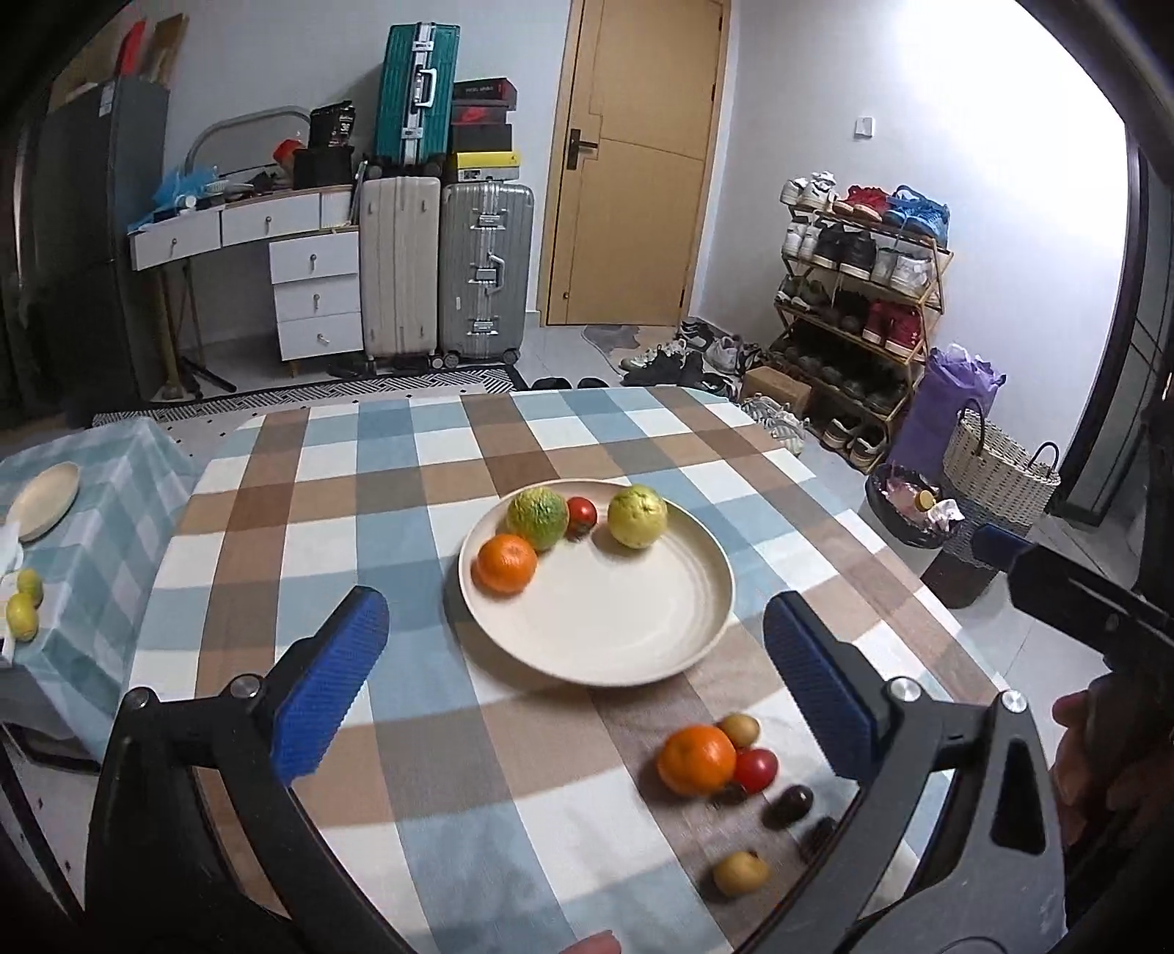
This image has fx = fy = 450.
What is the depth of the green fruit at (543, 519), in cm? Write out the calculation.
True size ~ 4.7 cm
Endpoints: (513, 498), (564, 534)
Size in pixels = sqrt((564 - 513)**2 + (534 - 498)**2) = 62 px
Depth = focal length * true size / size in pixels = 450 * 4.7 / 62 = 34.1 cm
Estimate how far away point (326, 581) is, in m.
0.30
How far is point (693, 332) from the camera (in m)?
2.31
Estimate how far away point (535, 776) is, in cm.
20.4
